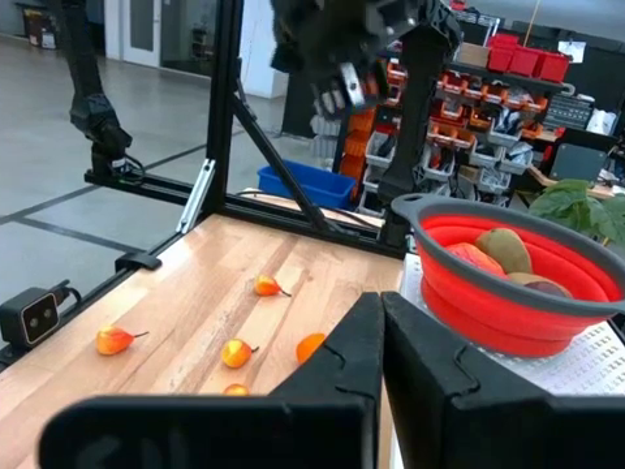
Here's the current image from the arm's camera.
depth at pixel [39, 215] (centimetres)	257
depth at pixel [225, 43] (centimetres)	71
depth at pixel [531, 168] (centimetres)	231
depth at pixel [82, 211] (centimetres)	272
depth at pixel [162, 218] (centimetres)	281
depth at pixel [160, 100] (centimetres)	515
